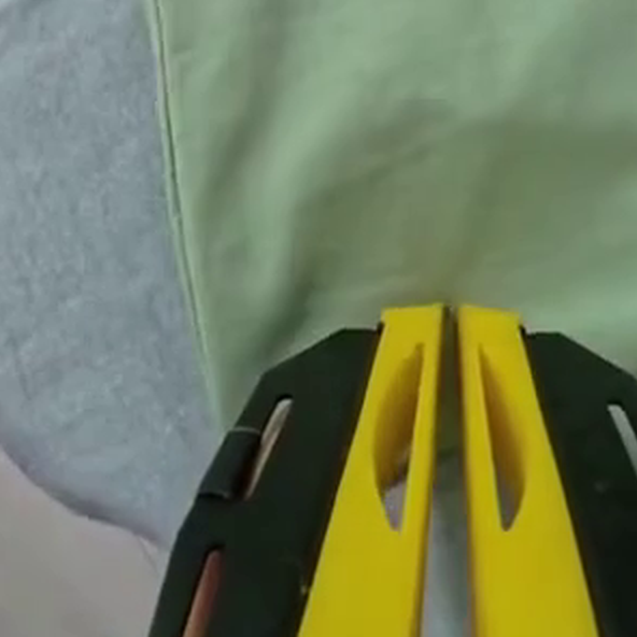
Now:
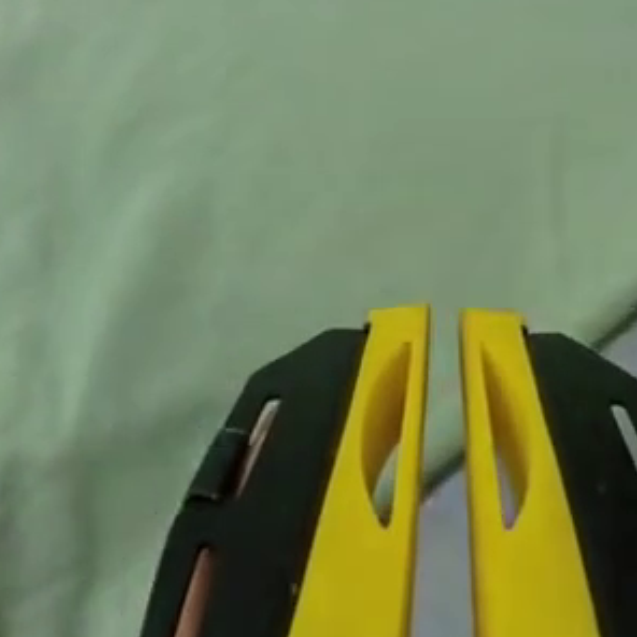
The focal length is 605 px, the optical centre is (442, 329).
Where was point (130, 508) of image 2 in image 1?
[538, 212]
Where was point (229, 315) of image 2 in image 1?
out of view
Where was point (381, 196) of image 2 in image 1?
out of view
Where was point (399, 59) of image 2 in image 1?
out of view
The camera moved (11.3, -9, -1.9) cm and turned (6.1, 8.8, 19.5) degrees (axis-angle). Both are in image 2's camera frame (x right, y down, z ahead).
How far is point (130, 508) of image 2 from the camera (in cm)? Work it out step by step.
Same point in image 1: (538, 212)
Lens distortion: too large to triangulate
Depth ≈ 21.3 cm
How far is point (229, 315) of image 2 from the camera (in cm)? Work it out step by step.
Same point in image 1: out of view, so can't triangulate
Depth ≈ 23.8 cm
